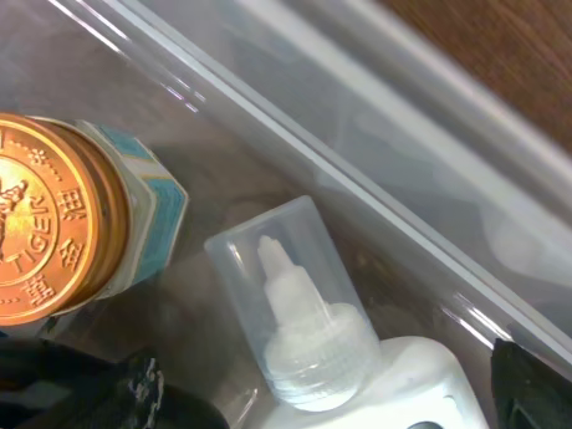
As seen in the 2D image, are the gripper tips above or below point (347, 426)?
In the 2D image, the gripper tips are above point (347, 426).
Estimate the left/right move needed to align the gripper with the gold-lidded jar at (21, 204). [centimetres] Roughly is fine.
Close to 5cm to the left.
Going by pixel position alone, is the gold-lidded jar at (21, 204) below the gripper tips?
No.
